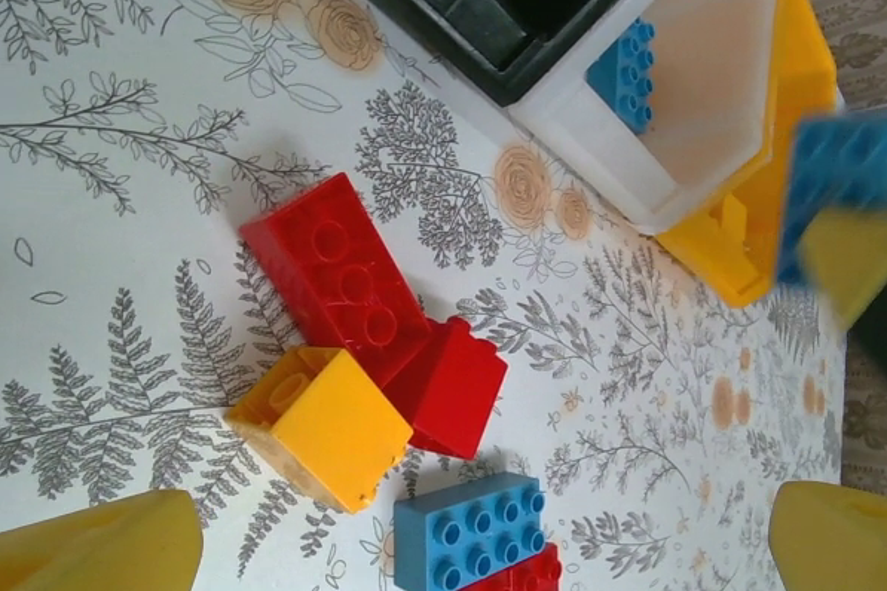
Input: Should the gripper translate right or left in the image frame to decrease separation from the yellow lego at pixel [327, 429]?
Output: left
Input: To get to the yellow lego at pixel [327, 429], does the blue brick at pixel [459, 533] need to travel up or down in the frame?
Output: up
